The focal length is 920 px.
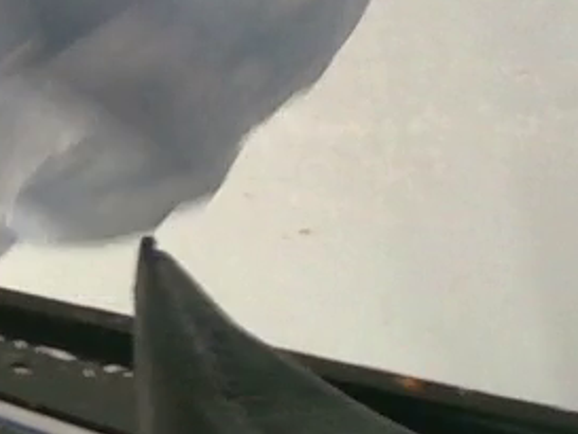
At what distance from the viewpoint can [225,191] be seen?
353 mm

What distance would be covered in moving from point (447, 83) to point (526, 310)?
7.9cm

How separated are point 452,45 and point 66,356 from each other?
26.0cm

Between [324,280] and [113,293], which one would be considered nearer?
[324,280]

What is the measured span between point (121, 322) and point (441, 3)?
21.7 cm

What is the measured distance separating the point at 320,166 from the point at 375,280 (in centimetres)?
4.6

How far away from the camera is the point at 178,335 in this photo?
0.338 feet

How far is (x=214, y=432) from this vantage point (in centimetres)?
7.9

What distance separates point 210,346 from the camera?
0.10m

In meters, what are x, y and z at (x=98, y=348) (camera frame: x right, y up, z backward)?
(-0.092, -0.064, -0.439)

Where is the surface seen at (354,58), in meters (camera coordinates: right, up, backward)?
(0.019, 0.051, -0.302)

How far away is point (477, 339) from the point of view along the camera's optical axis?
333 mm

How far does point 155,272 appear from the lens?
129mm

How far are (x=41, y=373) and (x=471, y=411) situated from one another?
224 millimetres

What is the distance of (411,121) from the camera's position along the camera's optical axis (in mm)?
305

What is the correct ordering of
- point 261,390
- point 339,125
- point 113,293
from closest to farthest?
point 261,390 < point 339,125 < point 113,293

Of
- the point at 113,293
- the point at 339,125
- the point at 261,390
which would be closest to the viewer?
the point at 261,390

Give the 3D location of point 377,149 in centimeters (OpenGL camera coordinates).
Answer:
(2.7, 2.3, -31.4)

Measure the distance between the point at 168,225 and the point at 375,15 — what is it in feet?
0.43

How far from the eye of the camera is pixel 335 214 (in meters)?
0.34

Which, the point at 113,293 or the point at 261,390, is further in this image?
the point at 113,293

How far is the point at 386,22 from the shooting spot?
0.955ft
